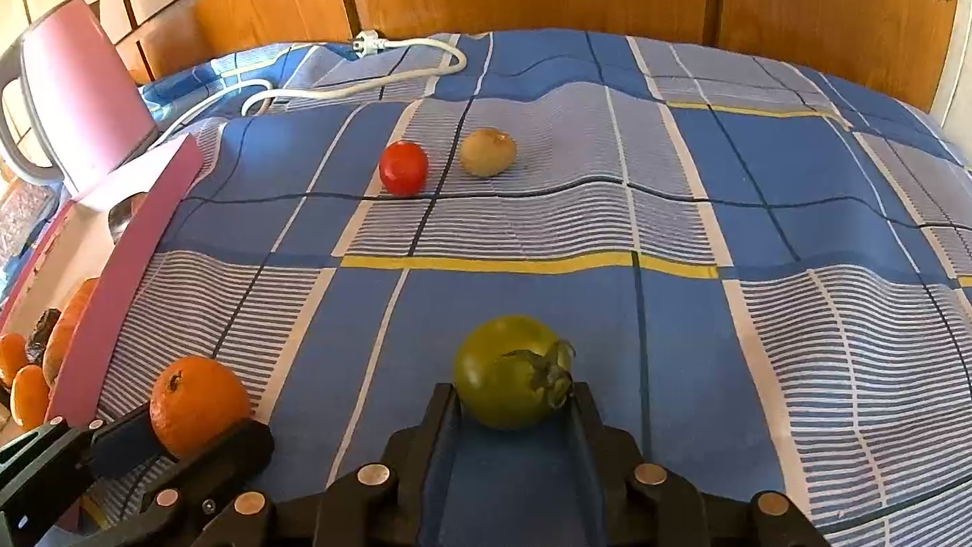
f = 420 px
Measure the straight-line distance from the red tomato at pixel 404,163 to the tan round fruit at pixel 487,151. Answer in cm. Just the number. 4.1
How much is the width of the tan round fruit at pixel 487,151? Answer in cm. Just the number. 2.8
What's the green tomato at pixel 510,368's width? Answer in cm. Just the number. 3.1
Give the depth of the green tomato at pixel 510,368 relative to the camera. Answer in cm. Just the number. 10.3
